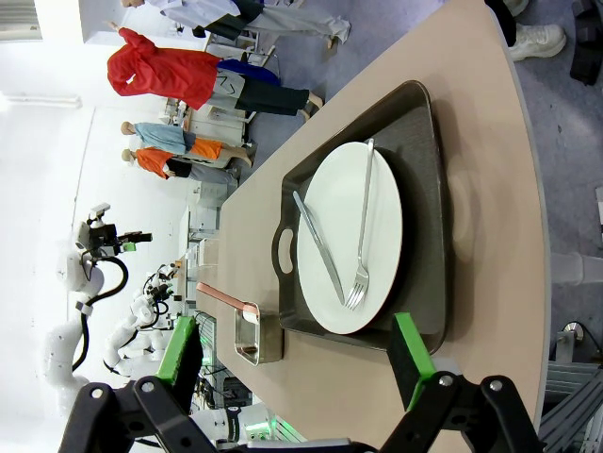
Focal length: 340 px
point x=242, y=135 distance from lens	421 centimeters
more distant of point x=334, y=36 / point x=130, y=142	point x=130, y=142
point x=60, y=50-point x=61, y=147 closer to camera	point x=60, y=50
